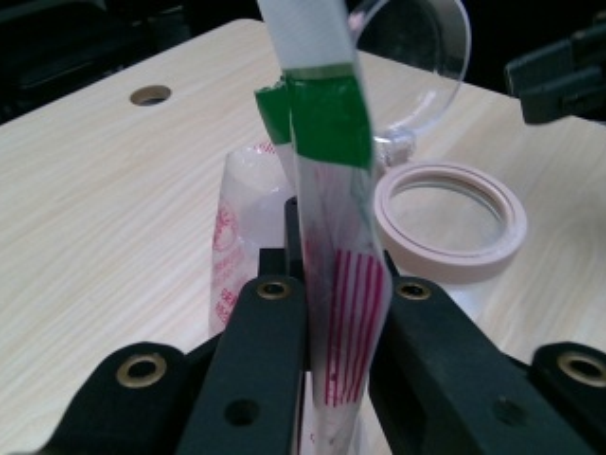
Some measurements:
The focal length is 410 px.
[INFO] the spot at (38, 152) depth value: 410 mm
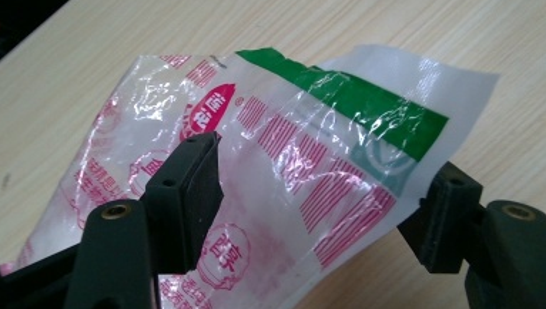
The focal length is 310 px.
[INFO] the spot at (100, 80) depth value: 269 mm
